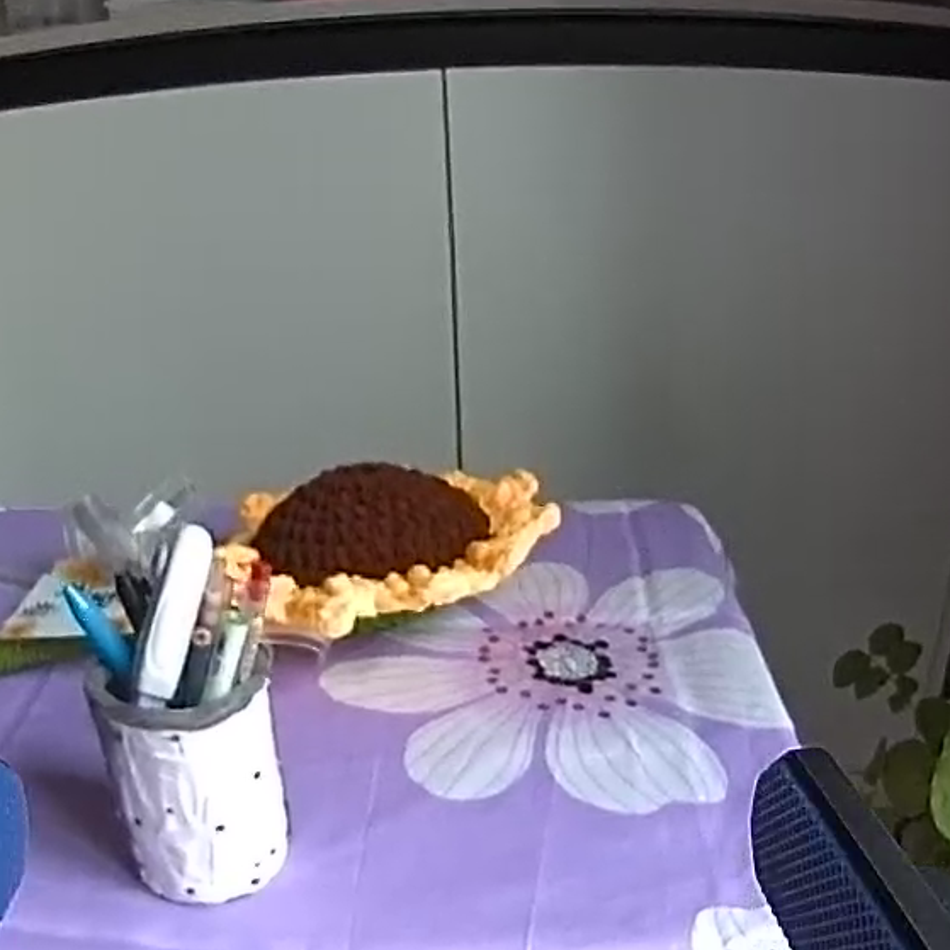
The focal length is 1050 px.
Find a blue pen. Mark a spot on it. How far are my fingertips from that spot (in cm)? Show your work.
Where the fingertips would meet: at (401, 762), depth ≈ 12.9 cm
Blue pen: at (104, 634), depth ≈ 39.7 cm
Forward = object depth - fingertip depth = 39.7 - 12.9 = 26.8 cm
Right of the fingertips ≈ -11.4 cm
Down from the fingertips ≈ 2.6 cm
Total distance = √(forward² + right² + down²) = √(26.8² + (-11.4)² + 2.6²) = 29.2 cm
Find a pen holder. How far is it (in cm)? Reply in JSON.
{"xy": [197, 772], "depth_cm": 38.0}
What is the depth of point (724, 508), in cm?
97.4
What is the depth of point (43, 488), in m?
0.997
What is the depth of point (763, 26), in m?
0.819
